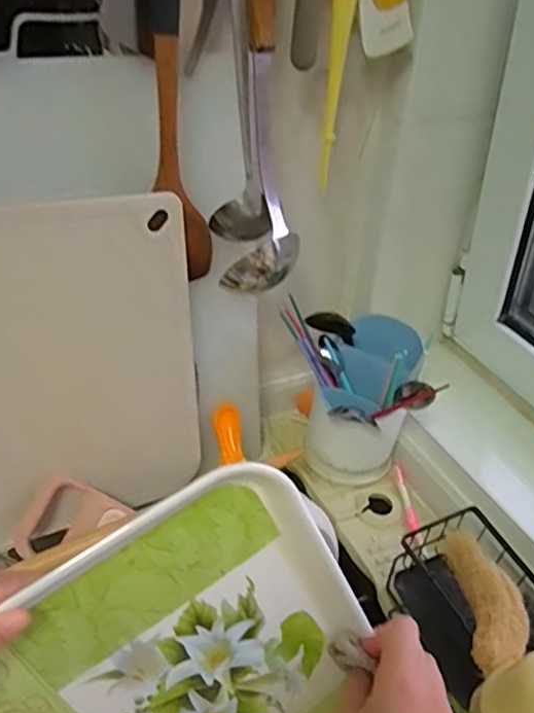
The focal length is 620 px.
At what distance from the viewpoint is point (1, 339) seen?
2.059ft

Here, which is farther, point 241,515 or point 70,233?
point 70,233

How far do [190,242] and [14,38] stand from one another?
202 millimetres

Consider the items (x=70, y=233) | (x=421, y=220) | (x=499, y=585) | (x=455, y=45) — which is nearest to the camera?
(x=499, y=585)

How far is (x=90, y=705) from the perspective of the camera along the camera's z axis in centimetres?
35.0

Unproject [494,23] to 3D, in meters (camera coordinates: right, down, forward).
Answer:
(0.225, -0.320, 0.664)

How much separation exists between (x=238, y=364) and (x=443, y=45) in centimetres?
38.3

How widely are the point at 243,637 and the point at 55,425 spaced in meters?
0.41

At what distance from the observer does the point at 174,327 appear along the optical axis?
0.69 meters

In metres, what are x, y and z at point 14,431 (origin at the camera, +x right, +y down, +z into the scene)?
(-0.277, 0.087, 0.692)

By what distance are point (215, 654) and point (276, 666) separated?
4.7cm

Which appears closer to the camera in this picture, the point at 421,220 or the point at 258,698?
the point at 258,698

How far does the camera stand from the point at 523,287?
2.581ft

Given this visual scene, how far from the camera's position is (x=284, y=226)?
62.1cm

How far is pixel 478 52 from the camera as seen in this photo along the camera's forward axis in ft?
2.23

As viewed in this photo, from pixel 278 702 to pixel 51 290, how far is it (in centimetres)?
42.5

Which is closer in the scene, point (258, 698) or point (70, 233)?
point (258, 698)

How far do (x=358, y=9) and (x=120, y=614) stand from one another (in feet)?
1.79

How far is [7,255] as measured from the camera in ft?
1.88

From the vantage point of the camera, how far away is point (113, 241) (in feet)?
1.97

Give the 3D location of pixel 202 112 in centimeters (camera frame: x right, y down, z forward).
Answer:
(-5.7, -21.5, 61.1)

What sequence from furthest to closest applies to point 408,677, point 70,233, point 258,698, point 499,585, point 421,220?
1. point 421,220
2. point 70,233
3. point 499,585
4. point 258,698
5. point 408,677

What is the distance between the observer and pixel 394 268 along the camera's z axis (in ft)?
2.62
